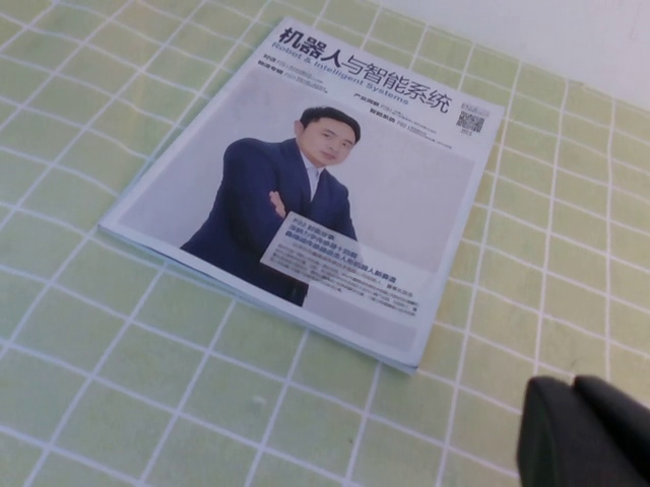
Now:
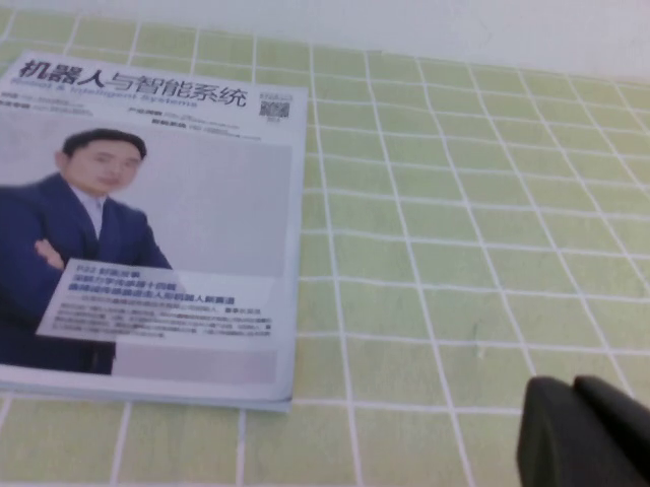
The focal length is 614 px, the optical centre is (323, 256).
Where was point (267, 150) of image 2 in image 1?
[453, 159]
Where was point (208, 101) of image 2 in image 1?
[418, 101]
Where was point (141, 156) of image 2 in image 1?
[355, 140]
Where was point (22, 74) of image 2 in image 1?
[281, 40]
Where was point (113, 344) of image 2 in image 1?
[306, 285]
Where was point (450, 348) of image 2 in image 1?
[547, 371]
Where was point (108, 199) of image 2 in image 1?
[324, 170]
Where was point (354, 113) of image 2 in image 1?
[538, 141]
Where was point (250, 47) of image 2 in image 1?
[466, 53]
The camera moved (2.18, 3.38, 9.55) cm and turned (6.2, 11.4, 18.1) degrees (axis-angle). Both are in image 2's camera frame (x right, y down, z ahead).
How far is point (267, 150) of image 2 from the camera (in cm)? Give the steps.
In image 1: (453, 159)
Lens distortion: small
Corrected for the turn = (453, 159) rotated by (-6.2, -11.4, -18.1) degrees = (305, 211)
Disparity in y = 211 - 150 = 61 px
Pixels from centre = 211 - 256 = -45 px
Depth = (focal length · move down - pixels from centre · move ahead) / disparity = (614 · 3.38 - (-45) · 9.55) / 61 = (2075.32 - (-429.75)) / 61 = 2505.07 / 61 = 41.1 cm
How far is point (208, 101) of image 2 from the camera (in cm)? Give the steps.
In image 1: (418, 101)
Lens distortion: small
Corrected for the turn = (418, 101) rotated by (-6.2, -11.4, -18.1) degrees = (255, 167)
Disparity in y = 167 - 101 = 66 px
Pixels from centre = 167 - 256 = -89 px
Depth = (focal length · move down - pixels from centre · move ahead) / disparity = (614 · 3.38 - (-89) · 9.55) / 66 = (2075.32 - (-849.95)) / 66 = 2925.27 / 66 = 44.3 cm
